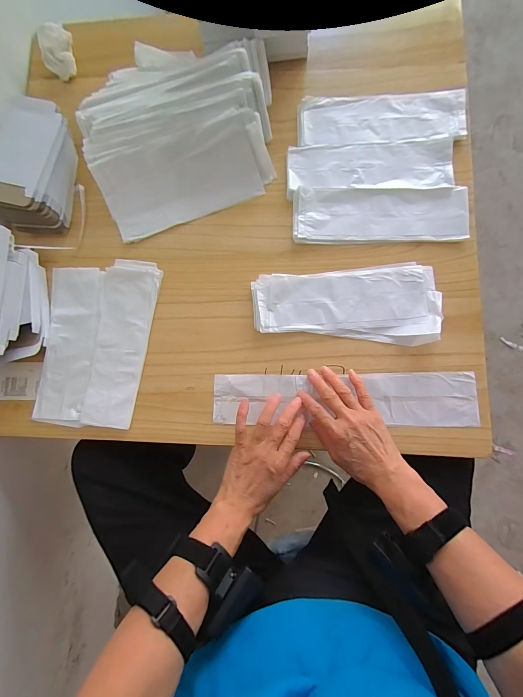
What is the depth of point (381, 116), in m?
0.480
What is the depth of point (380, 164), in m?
0.472
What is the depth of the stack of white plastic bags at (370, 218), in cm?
46.5
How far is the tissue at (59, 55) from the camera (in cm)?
54.6
